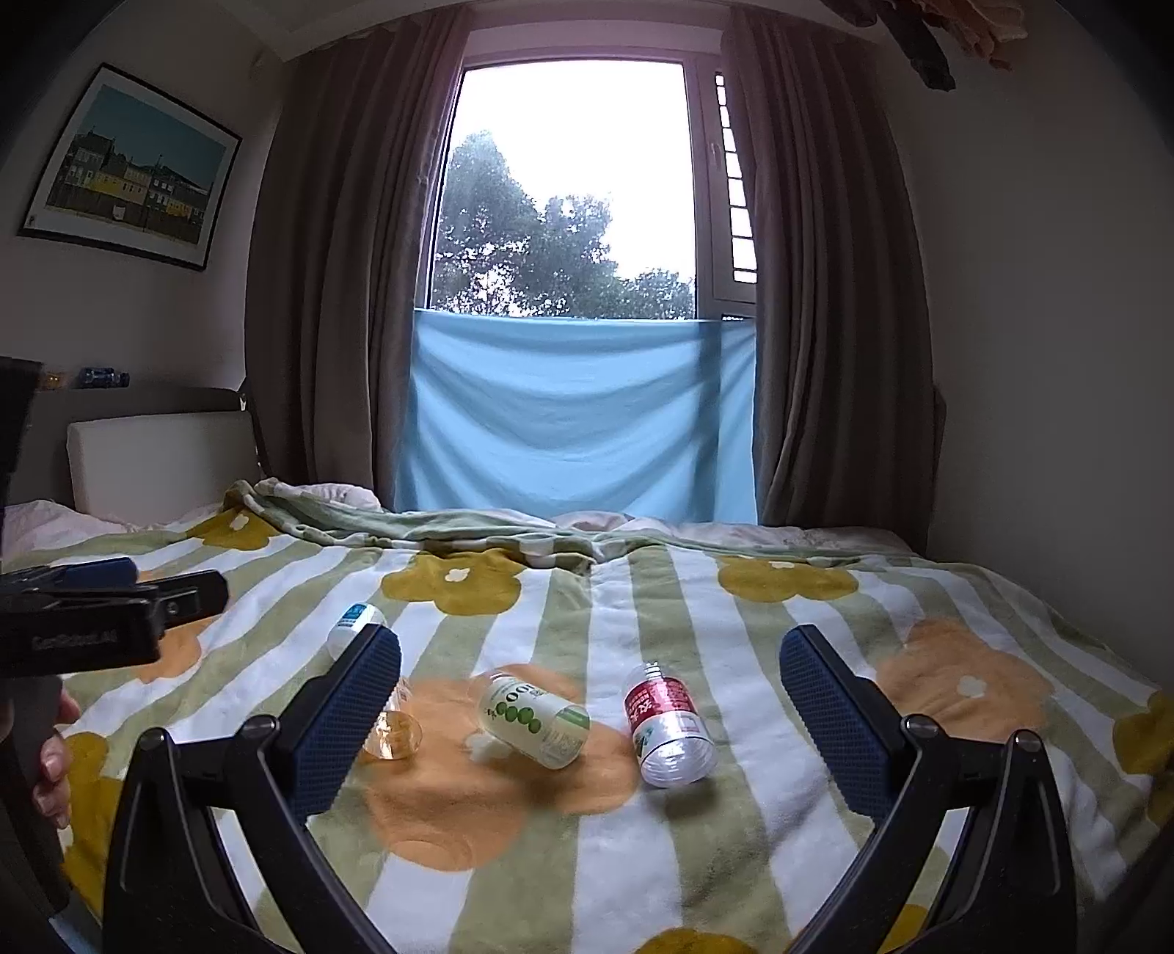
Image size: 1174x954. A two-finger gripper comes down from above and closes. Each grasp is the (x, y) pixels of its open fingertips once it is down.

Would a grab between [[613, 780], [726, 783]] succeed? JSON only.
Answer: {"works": false, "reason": "misses"}

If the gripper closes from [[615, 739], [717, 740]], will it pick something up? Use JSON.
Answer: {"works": true}

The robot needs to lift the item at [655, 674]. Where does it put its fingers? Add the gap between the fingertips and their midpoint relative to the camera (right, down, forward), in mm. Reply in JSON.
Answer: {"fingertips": [[616, 738], [699, 712]], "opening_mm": 88, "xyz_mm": [66, 206, 369]}

